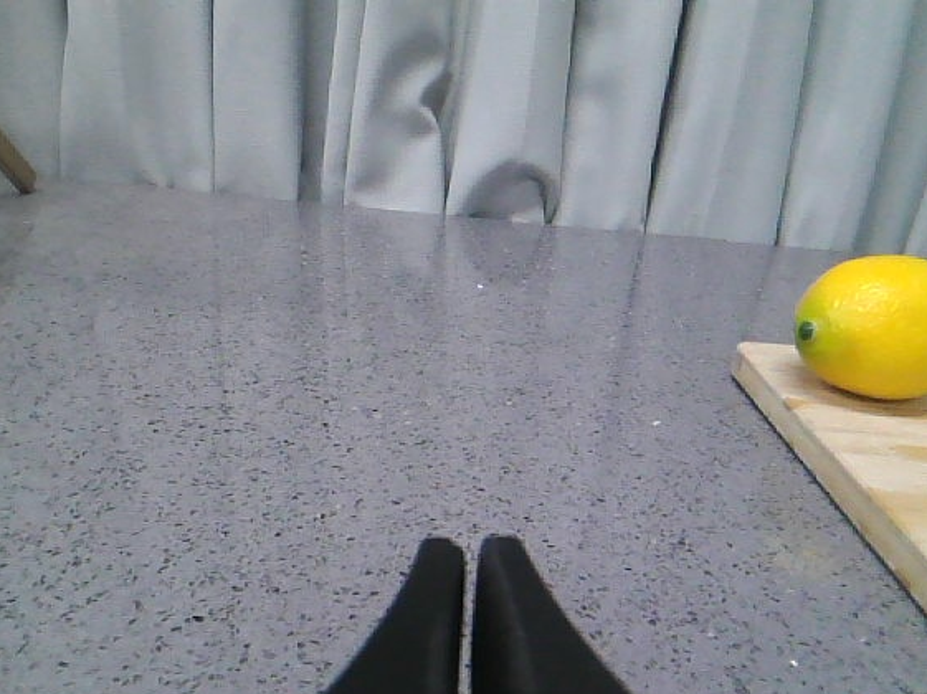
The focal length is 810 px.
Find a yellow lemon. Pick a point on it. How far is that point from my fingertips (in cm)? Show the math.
Where the fingertips would meet: at (471, 595), depth ≈ 11.6 cm
Yellow lemon: at (889, 327), depth ≈ 34.7 cm
Forward = object depth − fingertip depth = 34.7 − 11.6 = 23.1 cm
Right of the fingertips ≈ 17.6 cm
Down from the fingertips ≈ -4.8 cm
Straight-line distance = √(forward² + right² + down²) = √(23.1² + 17.6² + (-4.8)²) = 29.4 cm
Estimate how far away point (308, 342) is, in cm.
42.2
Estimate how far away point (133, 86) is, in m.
0.671
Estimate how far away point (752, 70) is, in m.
0.678
